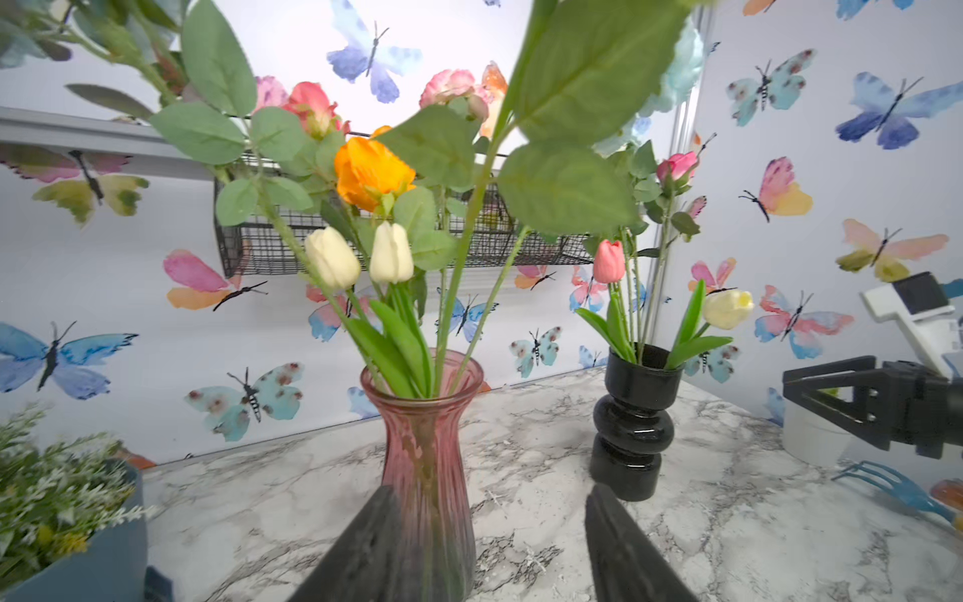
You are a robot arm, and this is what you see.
### To correct an aim that landed on the black vase when the orange rose at (372, 172) was the target, which way in the image should it move, left or right?
left

### If the image were rotated 180 degrees in its own plane, which side of the black vase would the orange rose at (372, 172) be on, left or right?
right

### Would the camera flash's light be stronger by the time it reached the orange rose at (372, 172) than at the black vase?
yes

